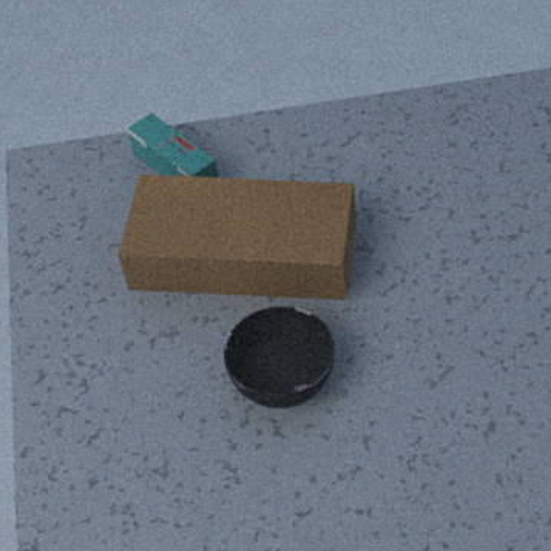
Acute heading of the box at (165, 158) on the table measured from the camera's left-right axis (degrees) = 47
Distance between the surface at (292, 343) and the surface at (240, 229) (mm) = 92
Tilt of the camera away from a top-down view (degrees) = 40
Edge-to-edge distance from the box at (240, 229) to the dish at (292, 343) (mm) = 29
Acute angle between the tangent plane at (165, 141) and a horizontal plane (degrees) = 0
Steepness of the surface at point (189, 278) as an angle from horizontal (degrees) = 90
